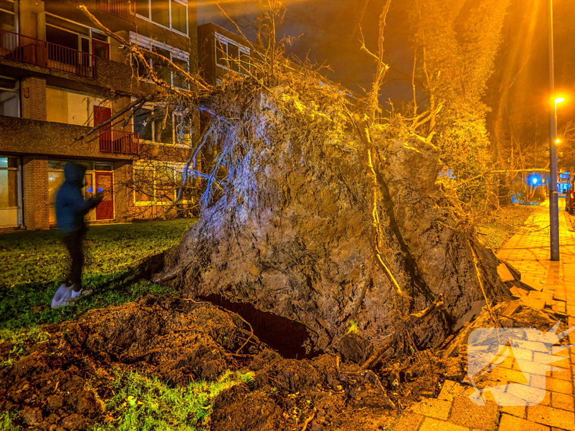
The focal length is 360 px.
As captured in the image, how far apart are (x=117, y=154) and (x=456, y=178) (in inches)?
602

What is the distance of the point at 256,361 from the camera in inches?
130

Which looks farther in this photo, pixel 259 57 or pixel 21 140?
pixel 21 140

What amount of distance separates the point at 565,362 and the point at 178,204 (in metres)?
5.32

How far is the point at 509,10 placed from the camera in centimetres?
1661

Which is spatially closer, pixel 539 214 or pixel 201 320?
pixel 201 320

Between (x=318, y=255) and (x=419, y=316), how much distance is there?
52.5 inches

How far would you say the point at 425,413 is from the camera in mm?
2798

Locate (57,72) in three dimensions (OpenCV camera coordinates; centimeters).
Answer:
(-997, -621, 1564)

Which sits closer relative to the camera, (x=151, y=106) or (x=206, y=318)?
(x=206, y=318)

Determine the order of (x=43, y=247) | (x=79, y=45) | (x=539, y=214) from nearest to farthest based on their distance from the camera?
1. (x=43, y=247)
2. (x=79, y=45)
3. (x=539, y=214)

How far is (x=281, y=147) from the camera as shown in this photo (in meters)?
4.63

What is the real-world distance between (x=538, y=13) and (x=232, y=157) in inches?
810

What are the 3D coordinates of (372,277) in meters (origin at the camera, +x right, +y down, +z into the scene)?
(0.97, 0.72, 4.11)

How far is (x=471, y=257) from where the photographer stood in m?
4.53

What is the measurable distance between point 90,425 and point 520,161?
50.1ft

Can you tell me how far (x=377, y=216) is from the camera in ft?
13.9

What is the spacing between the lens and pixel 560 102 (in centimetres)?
1807

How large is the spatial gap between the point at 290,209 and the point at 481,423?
2858 mm

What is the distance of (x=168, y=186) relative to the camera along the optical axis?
6.17 metres

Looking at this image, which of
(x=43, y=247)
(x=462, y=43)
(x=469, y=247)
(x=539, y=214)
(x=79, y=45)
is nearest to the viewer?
(x=469, y=247)

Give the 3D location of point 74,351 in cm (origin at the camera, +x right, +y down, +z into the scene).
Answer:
(-197, 126, 333)

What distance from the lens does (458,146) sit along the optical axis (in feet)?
31.4
